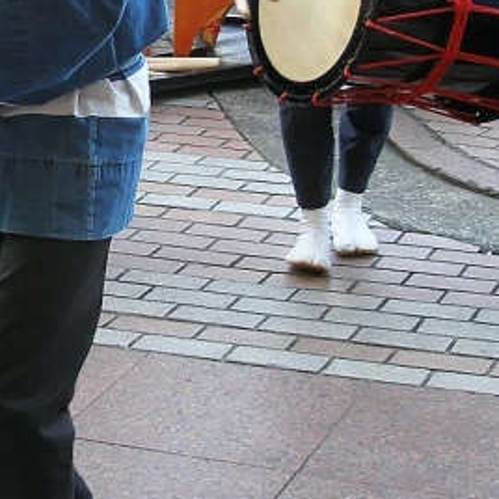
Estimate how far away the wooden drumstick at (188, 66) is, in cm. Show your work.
Edge pixels: (148, 65), (220, 63)
Actual size ≈ 27.9 cm
Apparent size = √((220 - 148)² + (65 - 63)²) = 72 px
Focal length ≈ 1820 px
Distance from the camera = focal length · actual size / apparent size = 1820 · 27.9 / 72 = 705.2 cm
